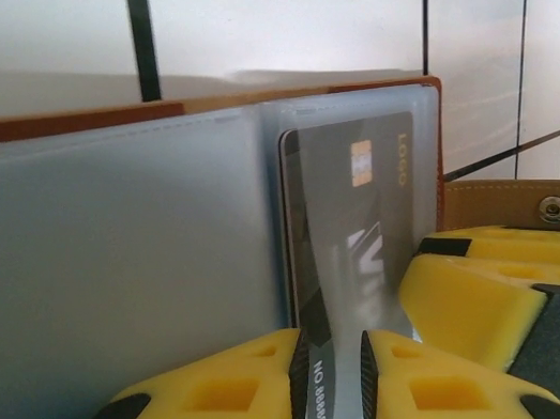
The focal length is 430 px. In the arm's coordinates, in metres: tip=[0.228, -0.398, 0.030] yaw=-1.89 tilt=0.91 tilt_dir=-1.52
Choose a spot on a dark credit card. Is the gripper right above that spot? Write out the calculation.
Dark credit card: at (352, 224)
Where the gripper would land: (311, 338)
Gap right in the image ≈ 0.015 m
Gap up in the image ≈ 0.024 m
Image right, in the arm's axes = (cos(yaw), sin(yaw)) = (cos(-1.89), sin(-1.89)) = (-0.314, -0.949)
Image up, in the arm's axes = (-sin(yaw), cos(yaw)) = (0.949, -0.314)
Move = gap right × image right + gap up × image up = 0.015 × (-0.314, -0.949) + 0.024 × (0.949, -0.314) = (0.018, -0.022) m
Target = tip + move = (0.228, -0.398) + (0.018, -0.022) = (0.246, -0.420) m
Length of the move = √(0.018² + (-0.022)²) = 0.028 m
Lined up (within 0.02 m)? 0.028 ≥ 0.02, so no
